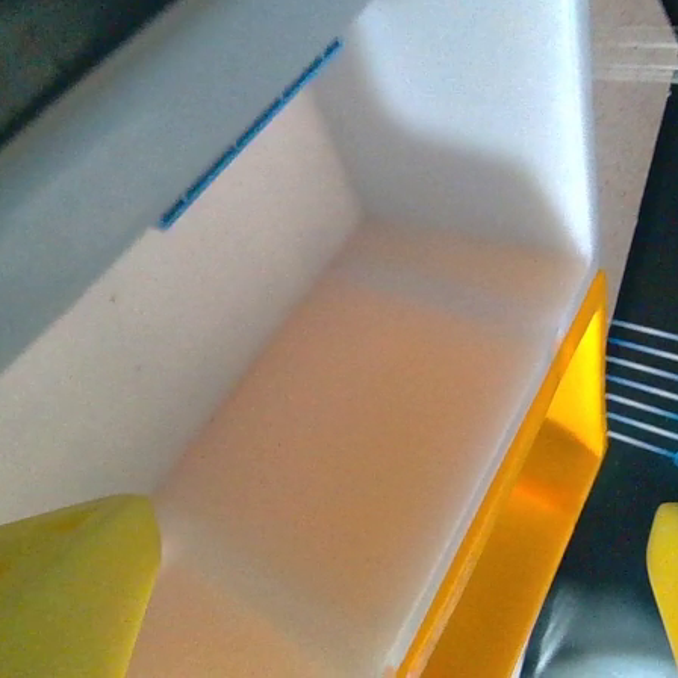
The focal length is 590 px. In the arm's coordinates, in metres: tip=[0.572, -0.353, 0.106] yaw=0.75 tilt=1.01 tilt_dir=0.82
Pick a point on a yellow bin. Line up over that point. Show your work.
Yellow bin: pixel (551, 512)
Where the gripper would land: (105, 388)
Error right in the image ≈ 0.134 m
Error up in the image ≈ -0.104 m
Image right, in the arm's axes = (cos(yaw), sin(yaw)) = (cos(0.75), sin(0.75)) = (0.732, 0.682)
Image up, in the arm's axes = (-sin(yaw), cos(yaw)) = (-0.682, 0.732)
Move = error right · image right + error up · image up = 0.134 · (0.732, 0.682) + (-0.104) · (-0.682, 0.732) = (0.169, 0.015) m
Goal = tip + move = (0.572, -0.353) + (0.169, 0.015) = (0.741, -0.338) m
Distance to move = √(0.169² + 0.015²) = 0.170 m
Lined up before the move (within 0.02 m)? 0.170 ≥ 0.02, so no
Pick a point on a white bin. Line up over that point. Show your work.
White bin: pixel (362, 330)
Where the gripper would land: (105, 388)
Error right in the image ≈ 0.063 m
Error up in the image ≈ -0.004 m
Image right, in the arm's axes = (cos(yaw), sin(yaw)) = (cos(0.75), sin(0.75)) = (0.732, 0.682)
Image up, in the arm's axes = (-sin(yaw), cos(yaw)) = (-0.682, 0.732)
Move = error right · image right + error up · image up = 0.063 · (0.732, 0.682) + (-0.004) · (-0.682, 0.732) = (0.049, 0.040) m
Goal = tip + move = (0.572, -0.353) + (0.049, 0.040) = (0.621, -0.313) m
Distance to move = √(0.049² + 0.040²) = 0.063 m
Lined up before the move (within 0.02 m)? 0.063 ≥ 0.02, so no
